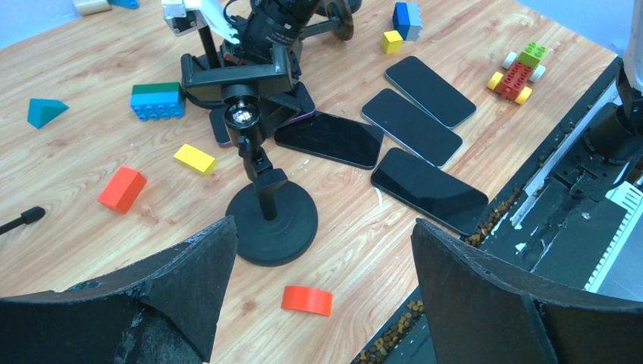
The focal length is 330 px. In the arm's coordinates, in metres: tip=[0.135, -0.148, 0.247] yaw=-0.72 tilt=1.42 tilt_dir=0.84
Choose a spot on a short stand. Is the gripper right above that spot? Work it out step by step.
Short stand: at (270, 220)
Spot straight below the gripper: (318, 309)
Error right in the image ≈ -0.058 m
Error up in the image ≈ 0.095 m
Image right, in the arm's axes = (cos(yaw), sin(yaw)) = (cos(-0.72), sin(-0.72)) = (0.752, -0.659)
Image up, in the arm's axes = (-sin(yaw), cos(yaw)) = (0.659, 0.752)
Move = error right × image right + error up × image up = -0.058 × (0.752, -0.659) + 0.095 × (0.659, 0.752) = (0.019, 0.110) m
New position = tip + move = (0.135, -0.148) + (0.019, 0.110) = (0.154, -0.038) m
Length of the move = √(0.019² + 0.110²) = 0.112 m
Lined up (within 0.02 m)? 0.112 ≥ 0.02, so no
